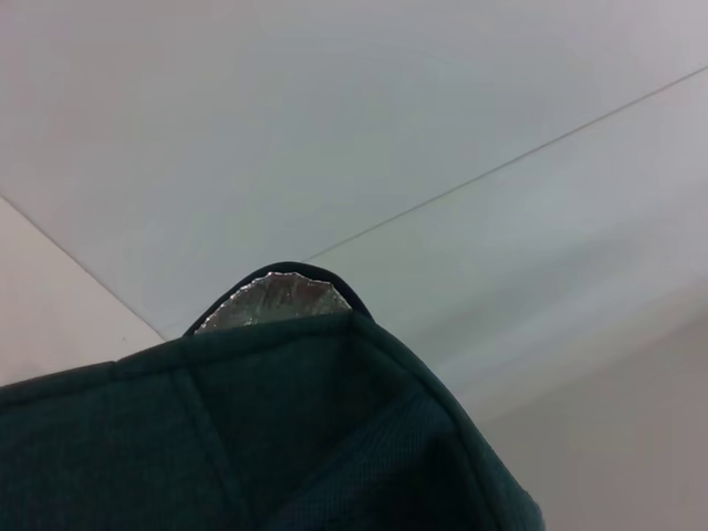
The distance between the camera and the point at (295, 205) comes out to 594 mm.
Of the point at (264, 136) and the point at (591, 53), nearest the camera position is the point at (264, 136).
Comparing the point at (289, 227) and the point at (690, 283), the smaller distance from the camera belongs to the point at (289, 227).
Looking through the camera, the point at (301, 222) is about 620 mm away.
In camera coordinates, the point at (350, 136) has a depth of 547 mm.
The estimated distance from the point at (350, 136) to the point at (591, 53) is 224 mm.
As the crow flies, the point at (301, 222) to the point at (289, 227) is 12 mm.
